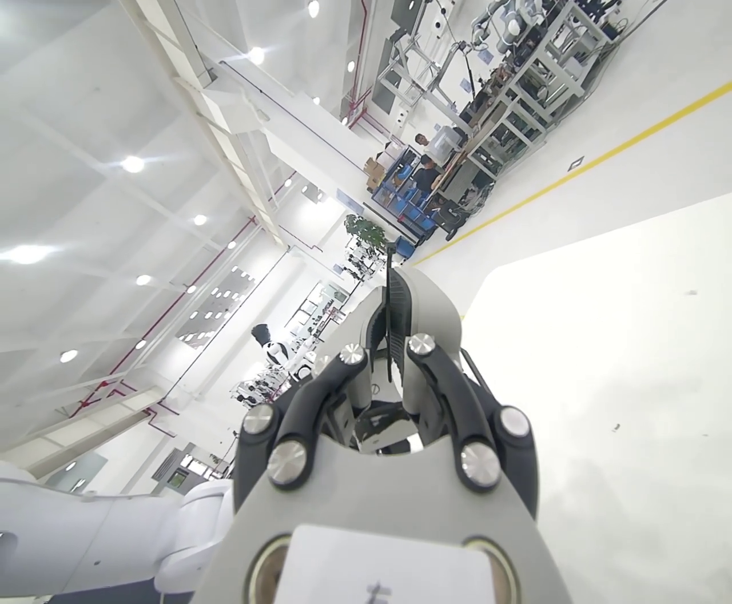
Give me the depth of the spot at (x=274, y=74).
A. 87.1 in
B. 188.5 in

B

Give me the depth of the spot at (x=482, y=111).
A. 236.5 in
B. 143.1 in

B

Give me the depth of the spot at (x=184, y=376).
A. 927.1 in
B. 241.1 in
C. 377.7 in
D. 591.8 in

B

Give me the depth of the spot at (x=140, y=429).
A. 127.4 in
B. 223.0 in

B

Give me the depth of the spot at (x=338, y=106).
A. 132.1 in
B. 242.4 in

B

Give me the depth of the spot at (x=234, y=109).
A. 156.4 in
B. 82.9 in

A

